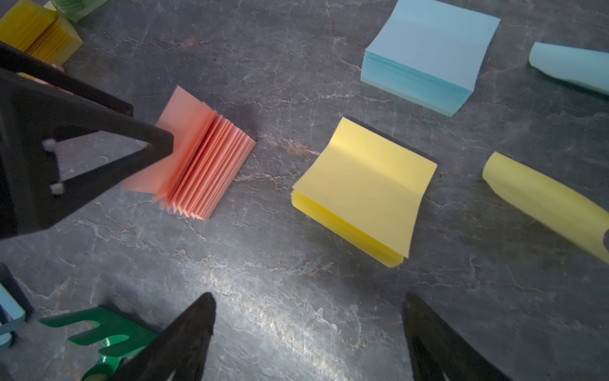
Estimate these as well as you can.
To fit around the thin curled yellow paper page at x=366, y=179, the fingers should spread 0.076 m.
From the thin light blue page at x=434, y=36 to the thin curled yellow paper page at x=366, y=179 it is 0.119 m.
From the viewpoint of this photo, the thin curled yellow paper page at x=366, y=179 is 0.152 m away.
